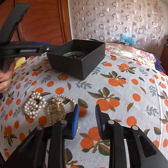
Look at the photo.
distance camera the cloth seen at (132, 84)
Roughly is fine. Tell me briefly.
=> Looks like 7in.
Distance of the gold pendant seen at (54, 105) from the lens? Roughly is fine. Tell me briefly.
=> I'd say 6in.
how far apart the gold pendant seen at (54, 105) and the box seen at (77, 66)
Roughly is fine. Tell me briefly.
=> ~4in
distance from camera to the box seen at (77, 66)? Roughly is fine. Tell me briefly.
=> Approximately 6in.
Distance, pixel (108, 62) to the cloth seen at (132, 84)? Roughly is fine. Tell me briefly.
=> Best guess: 4in.
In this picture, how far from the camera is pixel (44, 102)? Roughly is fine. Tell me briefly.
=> 6in or so.
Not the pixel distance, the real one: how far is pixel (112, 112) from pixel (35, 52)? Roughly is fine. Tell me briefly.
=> That's roughly 7in.
